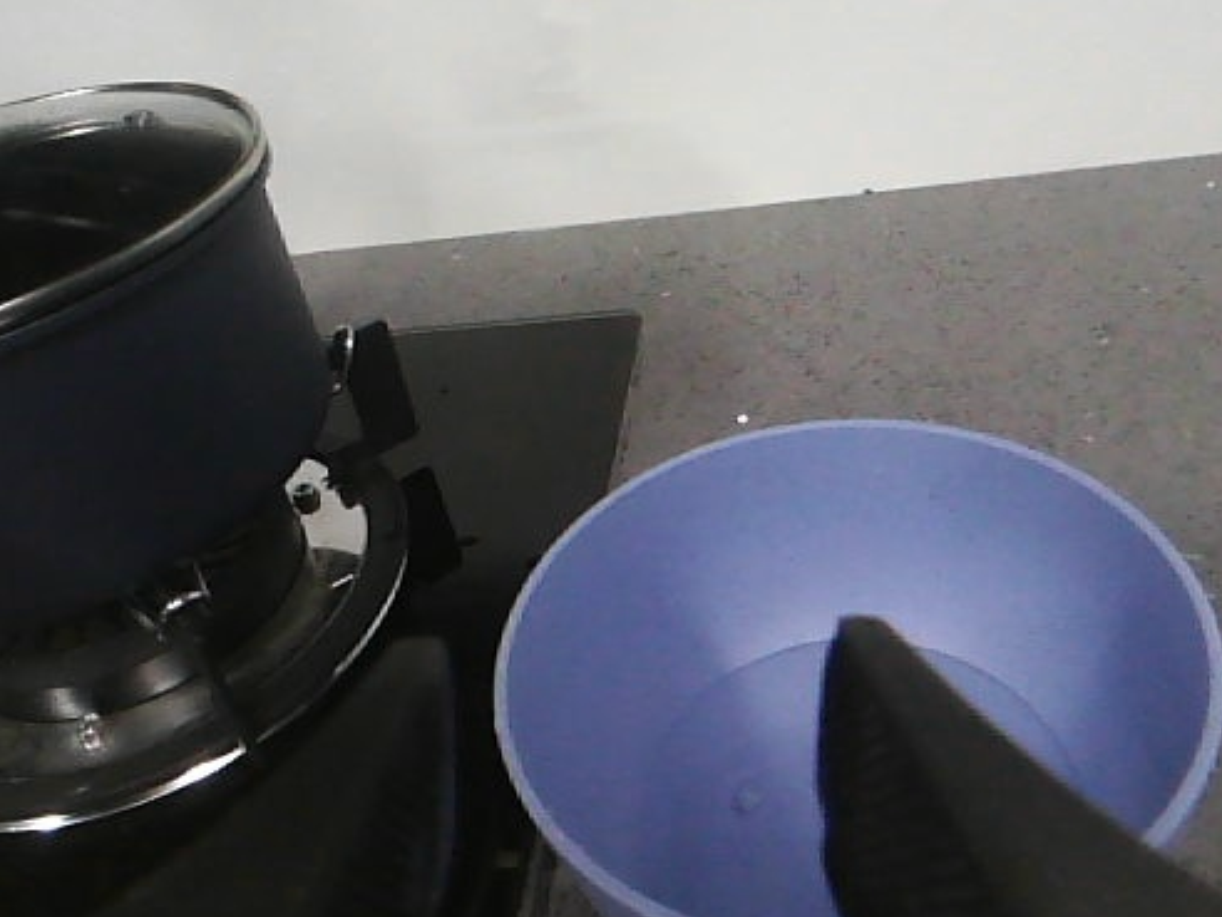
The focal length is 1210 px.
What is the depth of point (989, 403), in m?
0.441
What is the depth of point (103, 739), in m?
0.356
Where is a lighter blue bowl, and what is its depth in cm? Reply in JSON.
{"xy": [661, 657], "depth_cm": 32.5}
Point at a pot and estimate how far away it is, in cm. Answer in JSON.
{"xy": [80, 354], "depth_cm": 28.9}
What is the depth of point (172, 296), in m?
0.304
